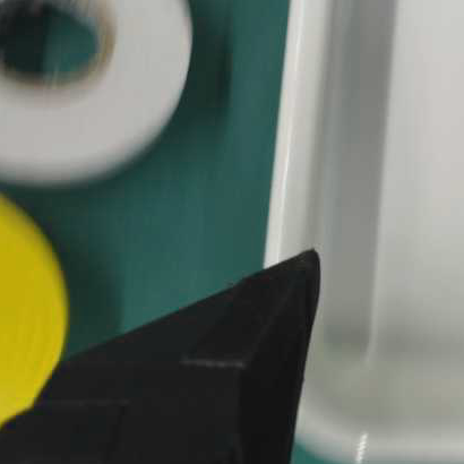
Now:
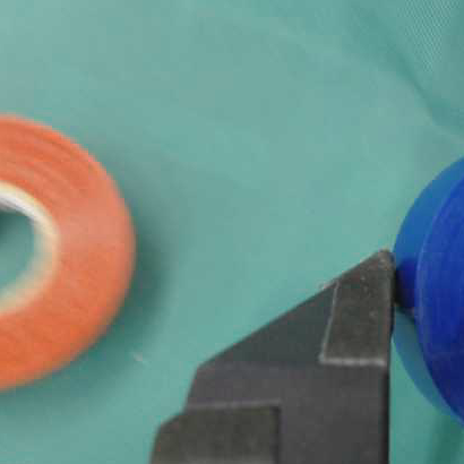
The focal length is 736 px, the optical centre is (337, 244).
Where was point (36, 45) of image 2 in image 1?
out of view
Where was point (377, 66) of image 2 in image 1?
out of view
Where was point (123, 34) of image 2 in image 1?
out of view
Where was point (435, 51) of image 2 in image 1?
out of view
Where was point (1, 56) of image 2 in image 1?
out of view
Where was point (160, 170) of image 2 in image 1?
out of view
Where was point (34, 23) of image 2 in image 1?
out of view
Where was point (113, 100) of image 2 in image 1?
out of view
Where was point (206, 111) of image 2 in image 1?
out of view
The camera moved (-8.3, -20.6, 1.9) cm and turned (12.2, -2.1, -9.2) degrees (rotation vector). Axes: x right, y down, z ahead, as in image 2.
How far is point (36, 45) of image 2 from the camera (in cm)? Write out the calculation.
In image 1: out of view, so can't triangulate
Depth by eye ≈ 22.8 cm
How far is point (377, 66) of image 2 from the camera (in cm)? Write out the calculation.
In image 1: out of view, so can't triangulate
Depth by eye ≈ 25.9 cm
